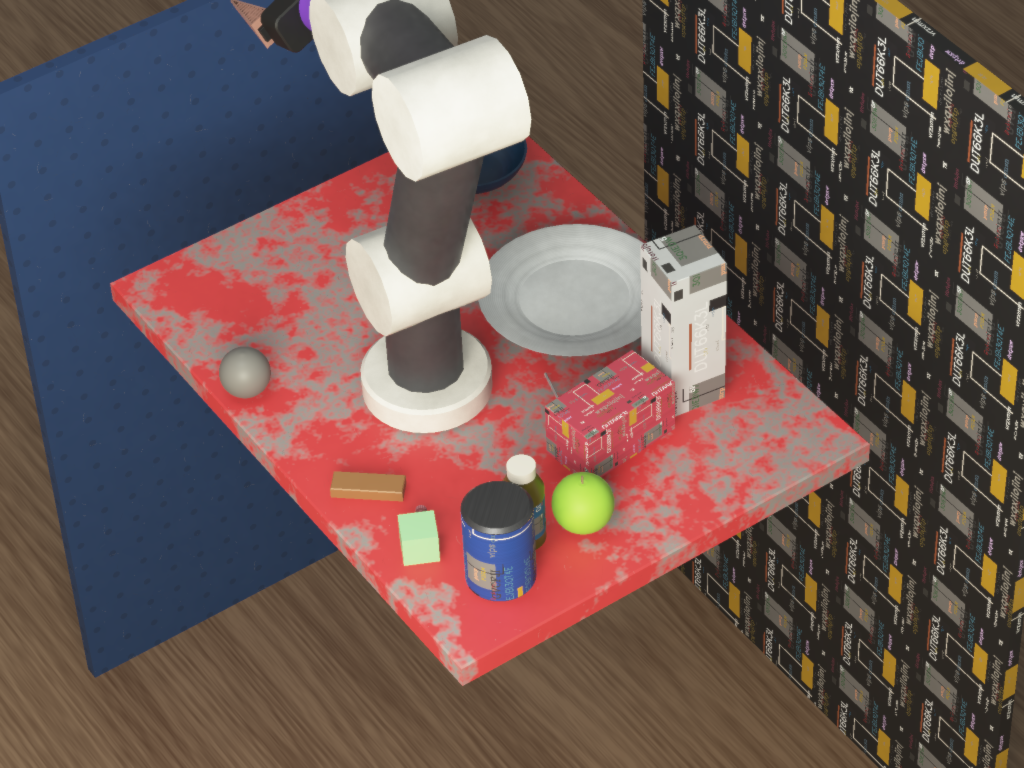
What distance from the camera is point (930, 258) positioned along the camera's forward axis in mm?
3653

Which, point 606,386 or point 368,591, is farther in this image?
point 368,591

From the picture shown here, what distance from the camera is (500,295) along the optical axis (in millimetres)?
3632

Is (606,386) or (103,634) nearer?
(606,386)

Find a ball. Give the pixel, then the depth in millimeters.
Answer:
[244, 372], 3505 millimeters

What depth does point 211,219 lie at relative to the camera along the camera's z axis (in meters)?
4.10

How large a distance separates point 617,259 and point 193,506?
0.97 meters

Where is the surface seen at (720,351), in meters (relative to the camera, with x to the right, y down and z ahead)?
(0.223, -0.035, 3.466)

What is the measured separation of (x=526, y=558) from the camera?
328.9cm

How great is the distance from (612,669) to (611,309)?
97.7 cm

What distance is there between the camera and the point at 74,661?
4516 millimetres

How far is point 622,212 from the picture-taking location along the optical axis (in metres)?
5.14

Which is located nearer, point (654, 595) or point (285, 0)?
point (285, 0)

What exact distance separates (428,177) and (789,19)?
26.54 inches

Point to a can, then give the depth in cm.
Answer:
(498, 540), 325.1 cm

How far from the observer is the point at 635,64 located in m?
5.40

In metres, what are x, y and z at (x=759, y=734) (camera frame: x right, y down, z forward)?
(0.335, 0.474, 4.380)

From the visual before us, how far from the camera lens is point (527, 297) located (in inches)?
143.23

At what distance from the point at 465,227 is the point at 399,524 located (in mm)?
316
